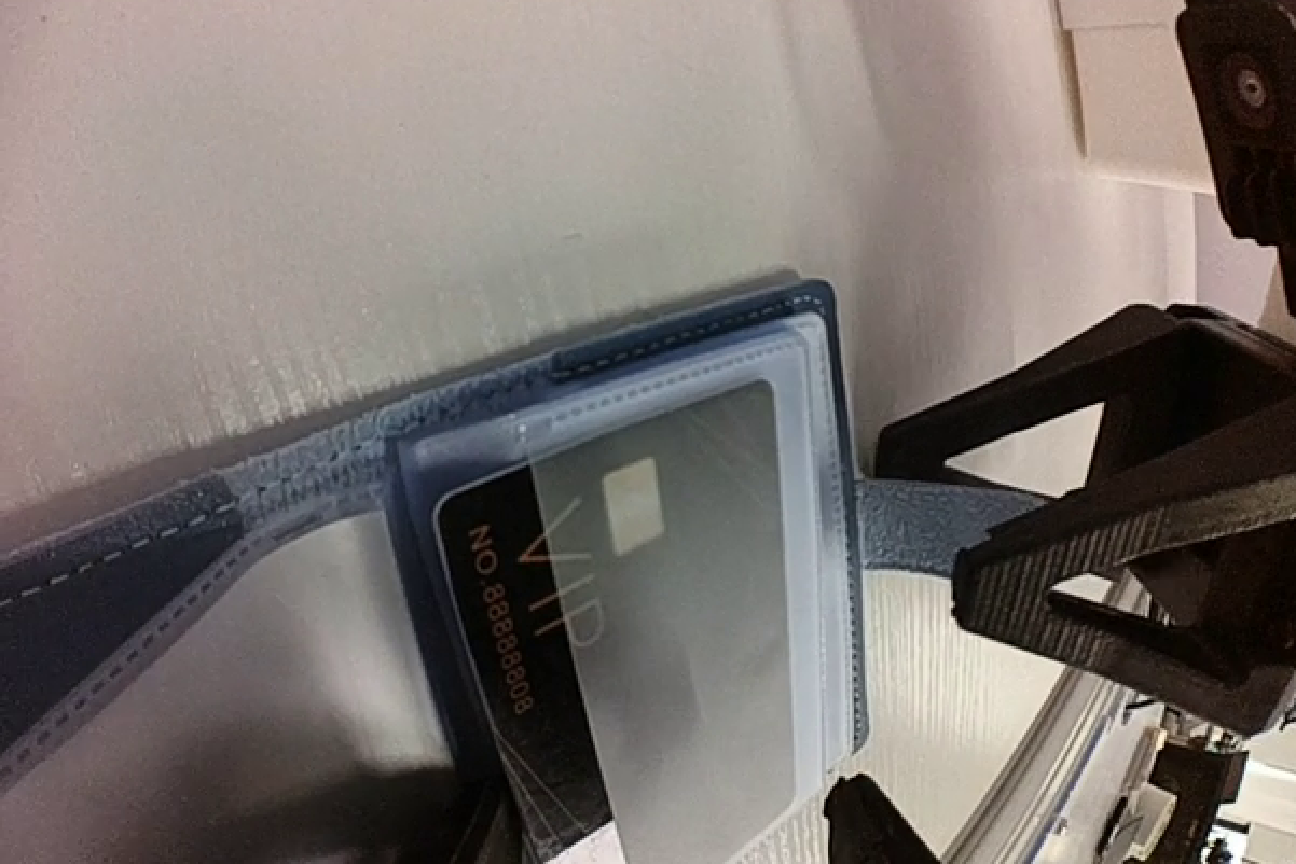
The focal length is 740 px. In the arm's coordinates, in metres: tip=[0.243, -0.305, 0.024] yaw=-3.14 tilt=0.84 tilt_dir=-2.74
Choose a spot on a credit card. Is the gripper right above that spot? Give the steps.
Credit card: pixel (650, 623)
Where the gripper would land: (612, 784)
Error right in the image ≈ 0.007 m
Error up in the image ≈ 0.025 m
Image right, in the arm's axes = (cos(yaw), sin(yaw)) = (cos(-3.14), sin(-3.14)) = (-1.000, -0.002)
Image up, in the arm's axes = (-sin(yaw), cos(yaw)) = (0.002, -1.000)
Move = error right × image right + error up × image up = 0.007 × (-1.000, -0.002) + 0.025 × (0.002, -1.000) = (-0.007, -0.025) m
Goal = tip + move = (0.243, -0.305) + (-0.007, -0.025) = (0.236, -0.330) m
Length of the move = √((-0.007)² + (-0.025)²) = 0.026 m
Lined up (within 0.02 m)? 0.026 ≥ 0.02, so no
